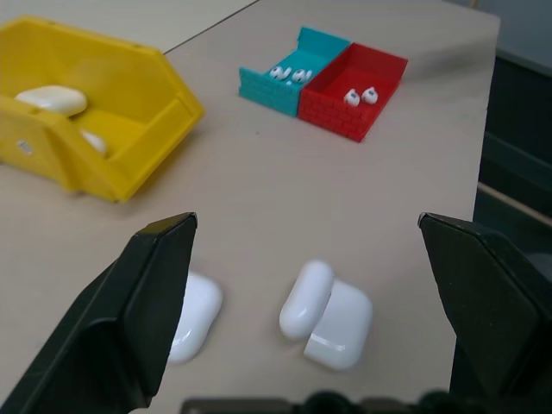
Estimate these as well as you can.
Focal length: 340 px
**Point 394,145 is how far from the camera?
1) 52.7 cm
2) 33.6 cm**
2

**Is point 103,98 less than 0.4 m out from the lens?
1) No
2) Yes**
2

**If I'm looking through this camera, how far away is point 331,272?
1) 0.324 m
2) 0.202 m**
2

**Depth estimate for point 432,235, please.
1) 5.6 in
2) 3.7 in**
2

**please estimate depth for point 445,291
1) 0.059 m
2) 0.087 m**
2

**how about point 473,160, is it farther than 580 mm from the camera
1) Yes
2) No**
2

